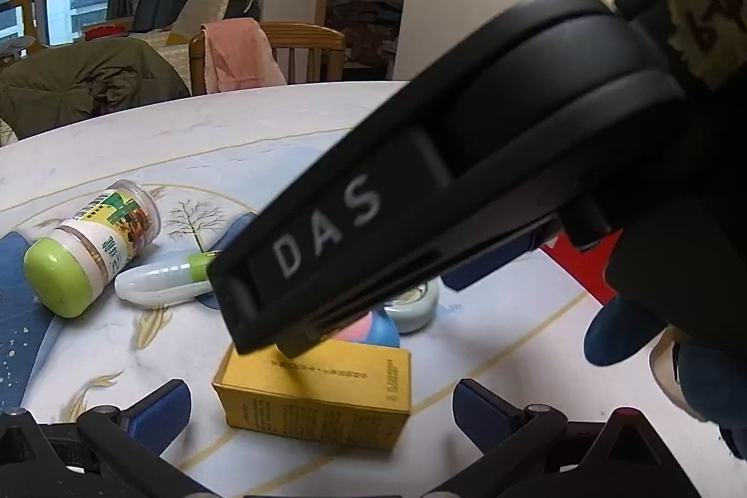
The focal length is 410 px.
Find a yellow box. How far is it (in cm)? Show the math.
Location: (340, 393)
Endpoints: (215, 376), (410, 401)
Apparent size = sqrt((410 - 215)^2 + (401 - 376)^2) = 197 px
True size: about 7.1 cm
Distance from the camera = focal length * true size / apparent size = 410 * 7.1 / 197 = 14.8 cm
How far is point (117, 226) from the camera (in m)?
0.199
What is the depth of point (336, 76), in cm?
107.8
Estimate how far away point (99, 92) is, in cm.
88.4
